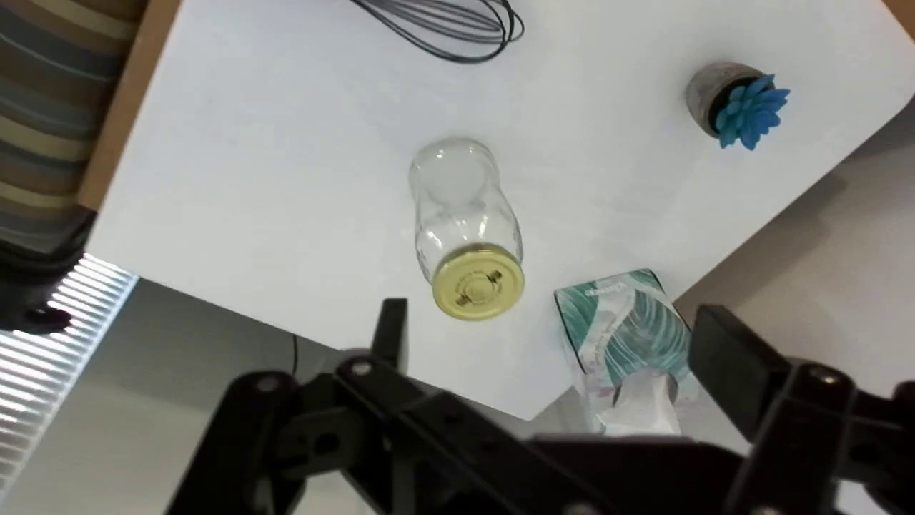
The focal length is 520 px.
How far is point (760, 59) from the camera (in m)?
0.48
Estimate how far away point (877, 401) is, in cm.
11.5
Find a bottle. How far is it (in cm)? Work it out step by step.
Position in the image: (468, 231)
Endpoints: (415, 236), (516, 221)
Span in the image = √((516 - 415)² + (236 - 221)²) = 102 px
Real span ≈ 7.8 cm
Distance = focal length × real span / span in the image = 520 × 7.8 / 102 = 39.8 cm
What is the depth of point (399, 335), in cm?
13.0
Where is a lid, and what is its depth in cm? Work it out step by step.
Position in the image: (477, 280)
Endpoints: (436, 302), (516, 262)
Span in the image = √((516 - 436)² + (302 - 262)²) = 89 px
Real span ≈ 6.3 cm
Distance = focal length × real span / span in the image = 520 × 6.3 / 89 = 36.8 cm
